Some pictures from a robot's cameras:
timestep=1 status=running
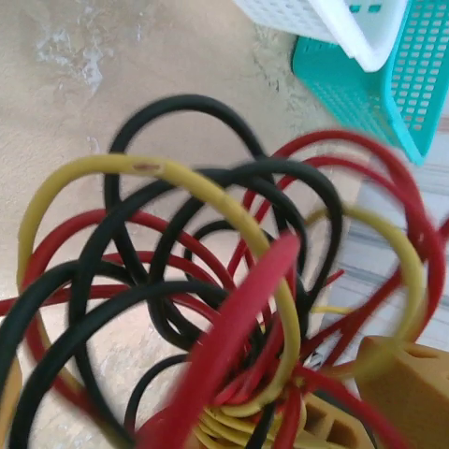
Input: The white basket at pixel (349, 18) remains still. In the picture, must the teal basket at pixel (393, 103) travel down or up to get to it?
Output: up
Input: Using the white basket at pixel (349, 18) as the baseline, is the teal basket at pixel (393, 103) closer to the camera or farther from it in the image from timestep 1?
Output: farther
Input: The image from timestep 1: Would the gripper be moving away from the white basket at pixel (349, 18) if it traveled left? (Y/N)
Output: Y
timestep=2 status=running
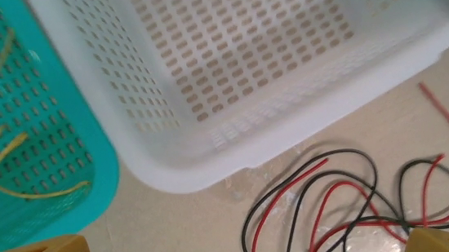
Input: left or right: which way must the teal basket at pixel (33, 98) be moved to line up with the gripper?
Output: right
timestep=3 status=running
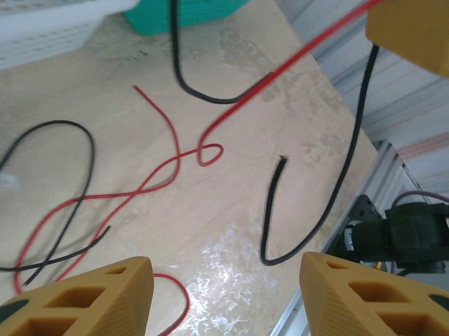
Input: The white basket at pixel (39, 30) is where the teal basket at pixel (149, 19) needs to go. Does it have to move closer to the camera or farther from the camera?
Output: closer
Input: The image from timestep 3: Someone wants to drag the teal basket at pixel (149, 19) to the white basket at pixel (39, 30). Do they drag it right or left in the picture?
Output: left
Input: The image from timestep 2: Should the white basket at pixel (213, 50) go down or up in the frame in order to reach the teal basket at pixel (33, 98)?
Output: down
